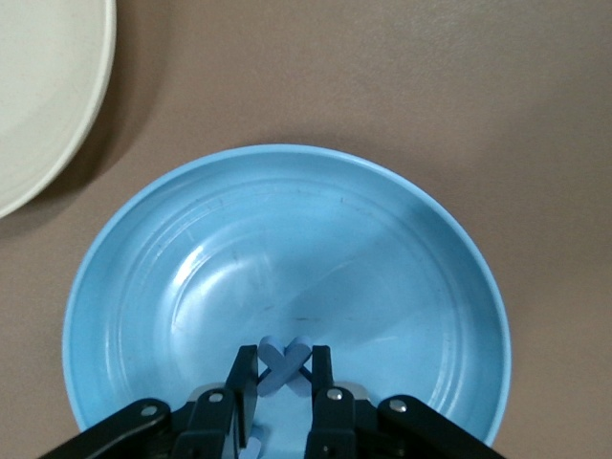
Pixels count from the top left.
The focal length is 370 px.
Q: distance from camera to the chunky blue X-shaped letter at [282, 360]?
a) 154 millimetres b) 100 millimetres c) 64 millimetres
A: a
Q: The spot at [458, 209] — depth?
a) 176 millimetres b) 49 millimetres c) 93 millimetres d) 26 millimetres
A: a
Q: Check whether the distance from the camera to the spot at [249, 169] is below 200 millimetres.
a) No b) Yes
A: b
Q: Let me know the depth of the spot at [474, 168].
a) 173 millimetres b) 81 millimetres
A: a
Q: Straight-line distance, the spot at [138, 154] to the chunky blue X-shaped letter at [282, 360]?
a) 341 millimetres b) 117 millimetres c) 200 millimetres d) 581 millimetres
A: b
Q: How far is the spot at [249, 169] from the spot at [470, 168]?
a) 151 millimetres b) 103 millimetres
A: b
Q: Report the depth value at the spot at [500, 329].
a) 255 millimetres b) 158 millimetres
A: b
